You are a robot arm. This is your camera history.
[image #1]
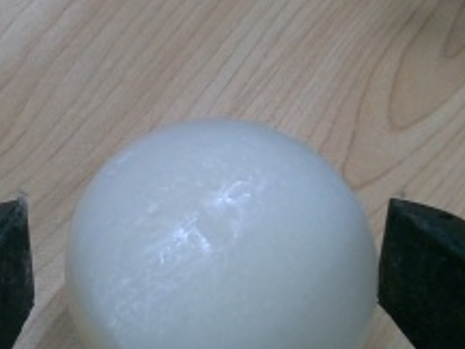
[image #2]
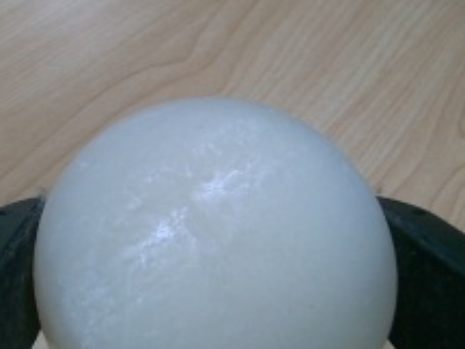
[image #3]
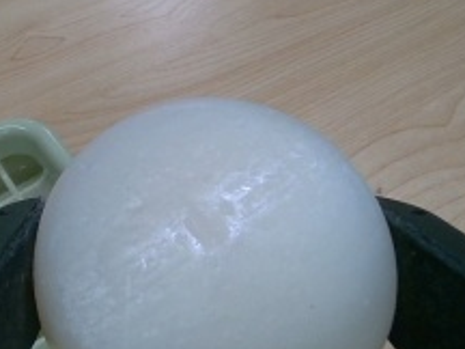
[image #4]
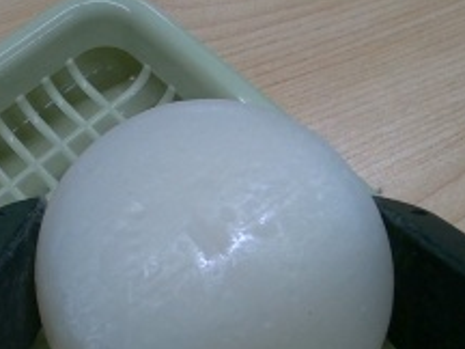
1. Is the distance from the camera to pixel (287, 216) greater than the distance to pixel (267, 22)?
Nope
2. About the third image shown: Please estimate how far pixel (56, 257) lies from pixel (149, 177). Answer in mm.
20 mm
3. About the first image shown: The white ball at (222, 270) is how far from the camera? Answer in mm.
89 mm
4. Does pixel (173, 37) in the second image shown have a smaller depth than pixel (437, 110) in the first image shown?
Nope
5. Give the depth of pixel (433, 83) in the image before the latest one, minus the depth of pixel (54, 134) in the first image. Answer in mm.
137 mm
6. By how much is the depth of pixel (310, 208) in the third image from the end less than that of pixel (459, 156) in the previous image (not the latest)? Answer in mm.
174 mm
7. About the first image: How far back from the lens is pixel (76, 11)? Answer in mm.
165 mm
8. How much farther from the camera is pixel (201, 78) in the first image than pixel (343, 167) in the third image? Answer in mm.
73 mm
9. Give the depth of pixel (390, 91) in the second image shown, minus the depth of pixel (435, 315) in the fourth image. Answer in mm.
148 mm
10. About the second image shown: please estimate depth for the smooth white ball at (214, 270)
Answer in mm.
69 mm
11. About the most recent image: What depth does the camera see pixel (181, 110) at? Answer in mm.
85 mm
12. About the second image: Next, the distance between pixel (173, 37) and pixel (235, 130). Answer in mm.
163 mm
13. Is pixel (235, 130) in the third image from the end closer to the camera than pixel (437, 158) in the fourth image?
Yep
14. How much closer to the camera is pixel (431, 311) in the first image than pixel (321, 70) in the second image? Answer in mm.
144 mm
